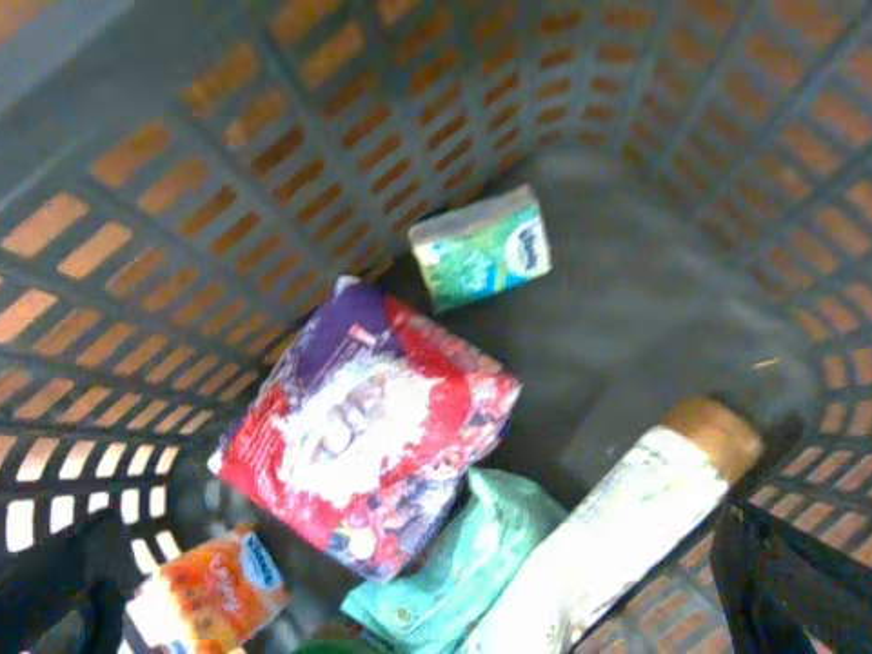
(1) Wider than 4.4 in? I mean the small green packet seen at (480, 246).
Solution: Nope
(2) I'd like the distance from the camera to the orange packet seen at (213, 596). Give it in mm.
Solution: 301 mm
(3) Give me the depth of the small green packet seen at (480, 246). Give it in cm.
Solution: 33.7 cm
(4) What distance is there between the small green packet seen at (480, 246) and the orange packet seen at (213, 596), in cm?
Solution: 23.4 cm
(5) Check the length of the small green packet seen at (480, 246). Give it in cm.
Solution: 7.5 cm
